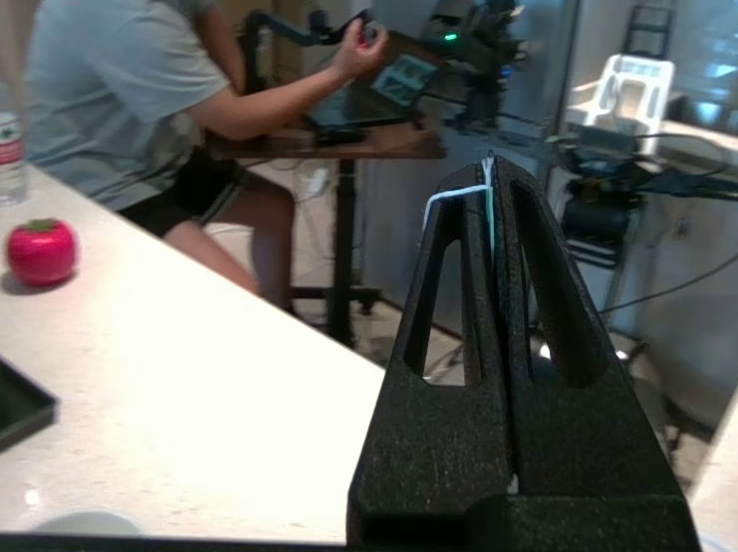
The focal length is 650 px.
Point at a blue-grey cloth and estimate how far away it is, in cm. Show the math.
Location: (119, 72)
Endpoints: (35, 20), (191, 106)
Span in pixels = sqrt((191 - 35)^2 + (106 - 20)^2) = 178 px
Real span: about 33.5 cm
Distance from the camera = focal length * real span / span in pixels = 650 * 33.5 / 178 = 122.3 cm
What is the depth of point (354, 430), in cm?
57.5
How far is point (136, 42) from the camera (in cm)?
117.9
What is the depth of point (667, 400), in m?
1.538
